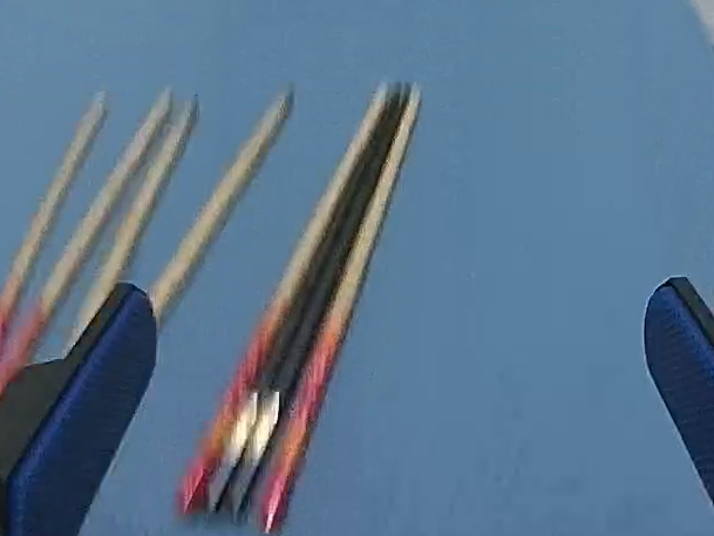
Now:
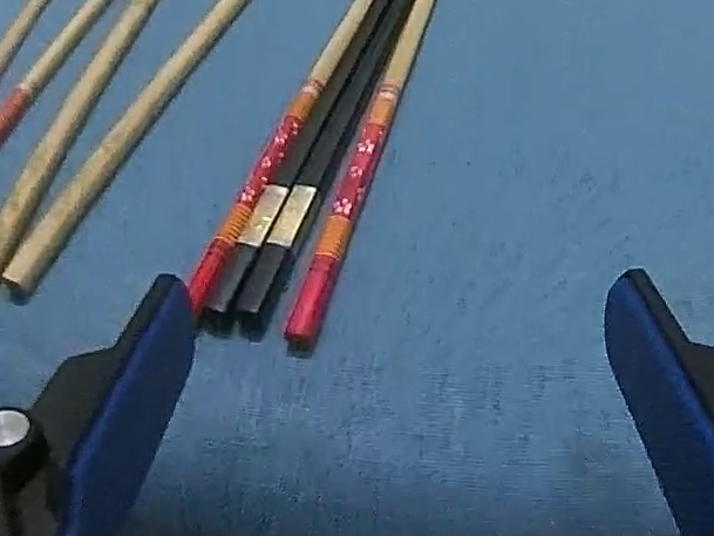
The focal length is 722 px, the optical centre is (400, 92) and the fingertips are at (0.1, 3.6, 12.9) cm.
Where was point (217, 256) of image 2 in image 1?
[207, 456]
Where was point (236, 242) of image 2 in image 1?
[221, 443]
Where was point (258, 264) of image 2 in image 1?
[241, 462]
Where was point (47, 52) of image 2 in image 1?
[62, 262]
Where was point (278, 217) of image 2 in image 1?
[255, 420]
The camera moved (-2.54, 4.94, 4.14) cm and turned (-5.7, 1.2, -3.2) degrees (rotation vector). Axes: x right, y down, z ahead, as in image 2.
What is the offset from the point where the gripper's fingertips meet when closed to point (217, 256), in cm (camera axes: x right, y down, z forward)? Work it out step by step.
In image 1: (207, 456)
Lens distortion: too large to triangulate
Depth: about 16.0 cm
Right of the camera: about -4.2 cm
Down from the camera: about 3.8 cm
From the fingertips = (right, down, depth) - fingertips = (-4.2, 3.8, 16.0) - (0.1, 3.6, 12.9) = (-4.3, 0.2, 3.1) cm
Between the fingers? no
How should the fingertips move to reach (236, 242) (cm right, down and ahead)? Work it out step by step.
In image 1: (221, 443)
Lens distortion: too large to triangulate
Depth: about 16.4 cm
Right of the camera: about -3.9 cm
Down from the camera: about 3.5 cm
From the fingertips = (right, down, depth) - fingertips = (-3.9, 3.5, 16.4) - (0.1, 3.6, 12.9) = (-4.0, -0.1, 3.5) cm
Between the fingers? no
